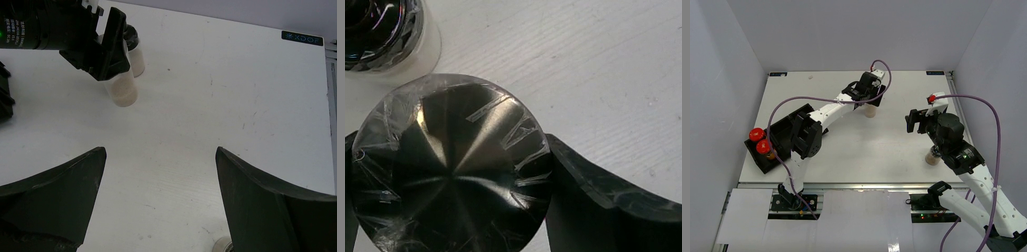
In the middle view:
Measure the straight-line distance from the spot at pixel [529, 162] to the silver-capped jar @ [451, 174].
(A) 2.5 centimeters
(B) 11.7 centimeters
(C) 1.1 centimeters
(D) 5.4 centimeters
A
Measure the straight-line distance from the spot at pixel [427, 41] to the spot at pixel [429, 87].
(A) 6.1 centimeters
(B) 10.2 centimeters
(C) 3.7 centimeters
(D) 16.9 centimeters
B
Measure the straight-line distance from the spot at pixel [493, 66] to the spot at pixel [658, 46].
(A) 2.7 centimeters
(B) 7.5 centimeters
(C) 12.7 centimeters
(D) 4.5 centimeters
C
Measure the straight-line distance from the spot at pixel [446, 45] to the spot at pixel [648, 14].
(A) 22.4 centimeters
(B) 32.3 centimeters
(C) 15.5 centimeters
C
